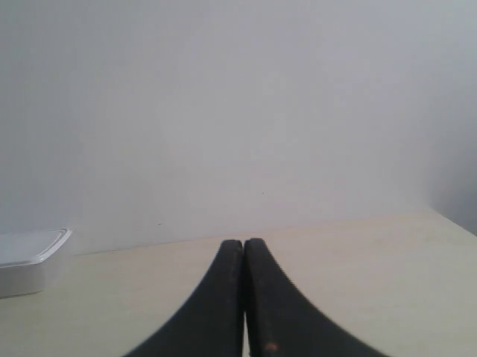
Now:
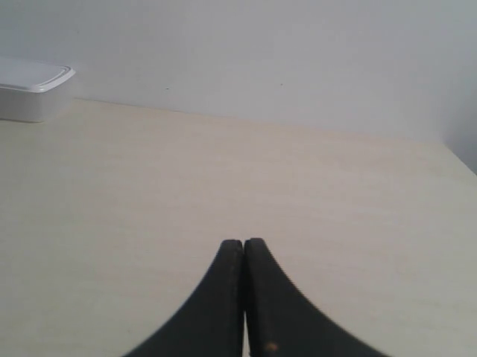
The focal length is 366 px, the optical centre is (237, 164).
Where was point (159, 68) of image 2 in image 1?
[149, 207]
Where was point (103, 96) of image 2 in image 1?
[101, 246]
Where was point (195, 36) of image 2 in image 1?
[175, 173]
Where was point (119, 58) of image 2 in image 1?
[110, 208]
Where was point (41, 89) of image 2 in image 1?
[41, 258]
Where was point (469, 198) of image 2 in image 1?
[472, 261]
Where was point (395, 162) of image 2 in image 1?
[391, 241]
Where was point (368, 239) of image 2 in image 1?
[384, 335]
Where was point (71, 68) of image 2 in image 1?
[67, 229]
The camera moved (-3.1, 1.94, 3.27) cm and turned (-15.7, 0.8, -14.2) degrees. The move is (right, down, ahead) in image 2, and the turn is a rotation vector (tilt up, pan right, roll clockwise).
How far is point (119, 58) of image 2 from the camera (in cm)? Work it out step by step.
In image 1: (110, 208)
Lens distortion: small
Without the rotation = (110, 208) rotated by (15.7, -0.8, 14.2) degrees = (108, 74)
Disparity in y = 74 - 58 = 16 px
Pixels from centre = 74 - 164 = -90 px
Depth = (focal length · move down - pixels from centre · move ahead) / disparity = (366 · 1.94 - (-90) · 3.27) / 16 = (710.04 - (-294.3)) / 16 = 1004.34 / 16 = 62.8 cm
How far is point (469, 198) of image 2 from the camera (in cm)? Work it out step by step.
In image 1: (472, 261)
Lens distortion: small
Without the rotation = (472, 261) rotated by (15.7, -0.8, 14.2) degrees = (436, 209)
Disparity in x = 436 - 469 = -33 px
Pixels from centre = 436 - 237 = 199 px
Depth = (focal length · move right - pixels from centre · move ahead) / disparity = (366 · (-3.1) - 199 · 3.27) / (-33) = (-1134.6 - 650.73) / (-33) = -1785.33 / (-33) = 54.1 cm
